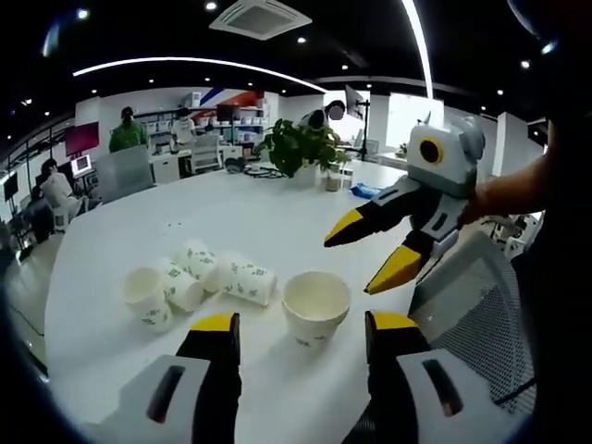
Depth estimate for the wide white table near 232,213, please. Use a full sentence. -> Relative to the camera, the wide white table near 232,213 sits at a depth of 23.2 inches.
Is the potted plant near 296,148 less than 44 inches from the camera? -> Yes
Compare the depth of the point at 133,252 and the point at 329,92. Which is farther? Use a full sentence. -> For the point at 133,252 versus the point at 329,92, the deeper object is the point at 329,92.
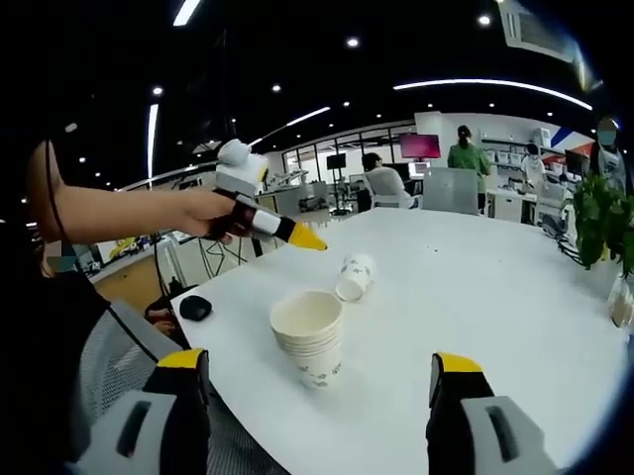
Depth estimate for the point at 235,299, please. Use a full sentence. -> Relative to the camera, the point at 235,299 sits at a depth of 17.8 inches.
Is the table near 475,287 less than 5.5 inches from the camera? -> No
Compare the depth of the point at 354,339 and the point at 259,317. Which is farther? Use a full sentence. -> For the point at 354,339 versus the point at 259,317, the deeper object is the point at 259,317.
